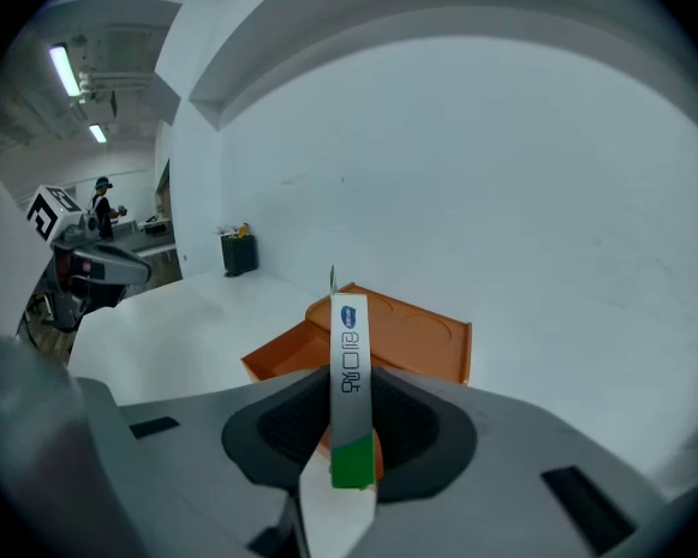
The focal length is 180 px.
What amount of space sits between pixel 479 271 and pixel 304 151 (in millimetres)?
453

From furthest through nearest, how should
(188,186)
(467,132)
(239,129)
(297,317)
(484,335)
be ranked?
(188,186)
(239,129)
(297,317)
(484,335)
(467,132)

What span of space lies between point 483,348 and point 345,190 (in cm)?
41.1

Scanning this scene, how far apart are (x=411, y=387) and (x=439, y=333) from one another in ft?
0.77

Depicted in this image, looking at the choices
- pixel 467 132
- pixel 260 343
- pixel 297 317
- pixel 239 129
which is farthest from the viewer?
pixel 239 129

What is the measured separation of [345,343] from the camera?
0.351 ft

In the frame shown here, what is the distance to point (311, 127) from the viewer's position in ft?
1.14

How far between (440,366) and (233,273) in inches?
25.33

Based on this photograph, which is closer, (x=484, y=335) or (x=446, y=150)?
(x=446, y=150)

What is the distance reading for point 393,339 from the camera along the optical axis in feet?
0.87

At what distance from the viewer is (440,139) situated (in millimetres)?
228

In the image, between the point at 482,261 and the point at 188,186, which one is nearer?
the point at 482,261

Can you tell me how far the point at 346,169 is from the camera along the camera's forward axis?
0.34m

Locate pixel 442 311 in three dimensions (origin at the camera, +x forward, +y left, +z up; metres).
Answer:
(0.310, -0.172, -0.060)

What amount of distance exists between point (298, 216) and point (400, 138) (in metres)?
0.30

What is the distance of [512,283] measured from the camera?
9.07 inches

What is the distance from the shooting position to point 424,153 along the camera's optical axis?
0.25 metres

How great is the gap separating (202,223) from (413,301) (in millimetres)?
1000

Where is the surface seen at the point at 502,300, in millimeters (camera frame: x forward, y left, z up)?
(245, -252, -37)

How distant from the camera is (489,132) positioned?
0.18 m

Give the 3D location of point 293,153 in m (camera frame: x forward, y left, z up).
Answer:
(0.399, 0.142, 0.324)

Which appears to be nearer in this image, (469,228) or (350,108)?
(469,228)

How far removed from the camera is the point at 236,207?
0.64 m
